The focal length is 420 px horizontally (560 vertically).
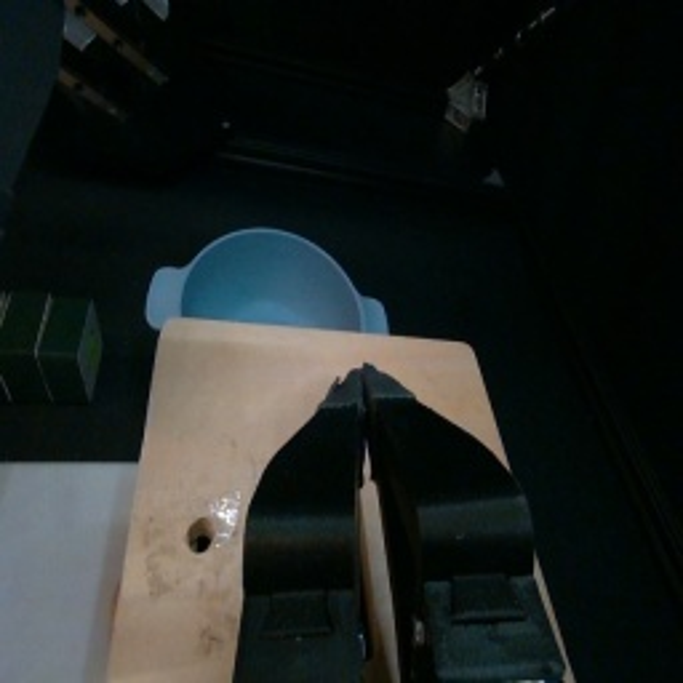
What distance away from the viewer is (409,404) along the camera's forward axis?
0.355 ft

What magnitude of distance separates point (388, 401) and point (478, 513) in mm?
42

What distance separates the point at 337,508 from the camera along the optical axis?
73 mm

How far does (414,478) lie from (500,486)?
0.016 metres

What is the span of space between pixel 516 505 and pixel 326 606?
1.39 inches

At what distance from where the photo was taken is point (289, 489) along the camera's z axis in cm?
7.7

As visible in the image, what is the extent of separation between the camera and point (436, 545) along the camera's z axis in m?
0.071

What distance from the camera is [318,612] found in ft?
0.226

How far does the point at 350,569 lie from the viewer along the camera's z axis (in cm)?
7.1

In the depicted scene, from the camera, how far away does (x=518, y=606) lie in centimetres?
6.8

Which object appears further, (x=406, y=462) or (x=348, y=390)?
(x=348, y=390)

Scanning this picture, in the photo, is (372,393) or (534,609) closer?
(534,609)

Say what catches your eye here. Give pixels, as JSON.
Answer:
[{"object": "wooden box", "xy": [230, 428]}]

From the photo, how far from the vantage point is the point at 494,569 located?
7.1 cm

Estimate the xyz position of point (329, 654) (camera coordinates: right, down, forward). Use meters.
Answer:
(-0.002, 0.037, 0.065)

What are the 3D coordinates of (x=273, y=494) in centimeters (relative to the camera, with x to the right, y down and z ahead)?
(-1.2, 2.1, 7.6)

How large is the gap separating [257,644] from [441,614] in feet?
0.099
